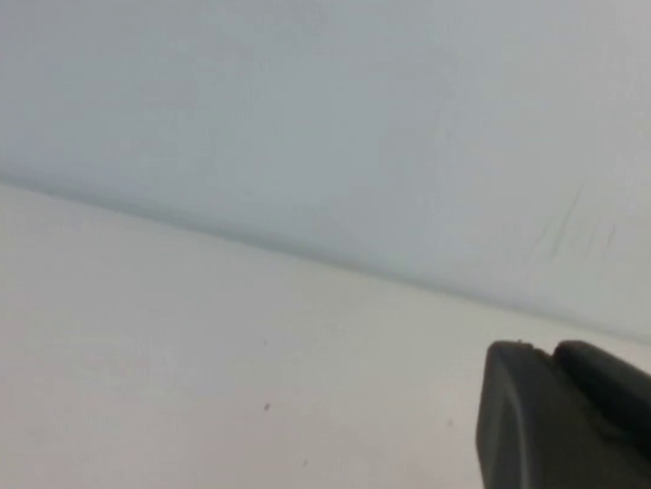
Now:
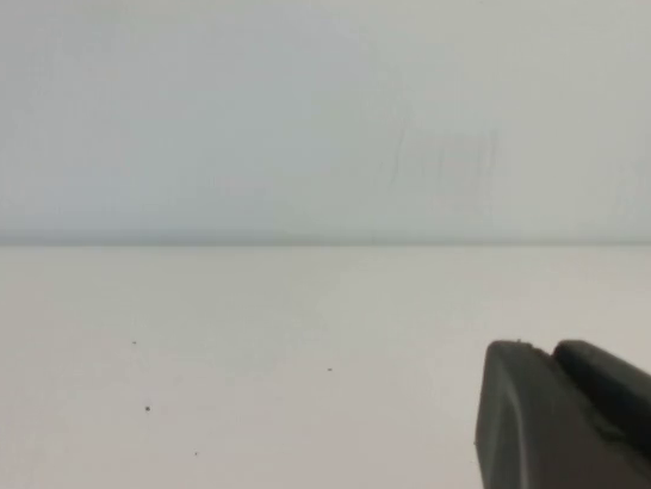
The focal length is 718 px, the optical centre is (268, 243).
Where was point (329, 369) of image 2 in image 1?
[459, 378]
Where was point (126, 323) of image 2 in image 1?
[267, 284]
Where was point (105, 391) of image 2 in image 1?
[239, 337]
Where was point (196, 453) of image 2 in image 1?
[314, 415]
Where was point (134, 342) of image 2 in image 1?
[271, 302]
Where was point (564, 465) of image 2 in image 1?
on the gripper
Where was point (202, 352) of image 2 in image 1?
[334, 328]
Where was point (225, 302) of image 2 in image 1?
[364, 290]
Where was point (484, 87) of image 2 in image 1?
out of view
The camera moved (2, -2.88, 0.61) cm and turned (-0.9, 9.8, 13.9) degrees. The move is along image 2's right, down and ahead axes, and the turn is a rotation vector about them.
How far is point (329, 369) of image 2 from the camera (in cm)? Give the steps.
Same point in image 1: (459, 378)
Lens distortion: small
Corrected for the turn = (459, 378) rotated by (0.9, -9.8, -13.9) degrees = (357, 329)
Disparity in y = 329 - 369 = -40 px
Pixels from centre = 329 - 243 = 86 px
Depth = (focal length × move down - pixels from centre × move ahead) / disparity = (718 × (-2.88) - 86 × 0.61) / (-40) = (-2067.84 - 52.46) / (-40) = -2120.3 / (-40) = 53.0 cm
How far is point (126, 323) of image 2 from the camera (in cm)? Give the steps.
Same point in image 1: (267, 284)
Lens distortion: small
Corrected for the turn = (267, 284) rotated by (0.9, -9.8, -13.9) degrees = (153, 287)
Disparity in y = 287 - 323 = -36 px
Pixels from centre = 287 - 243 = 44 px
Depth = (focal length × move down - pixels from centre × move ahead) / disparity = (718 × (-2.88) - 44 × 0.61) / (-36) = (-2067.84 - 26.84) / (-36) = -2094.68 / (-36) = 58.2 cm
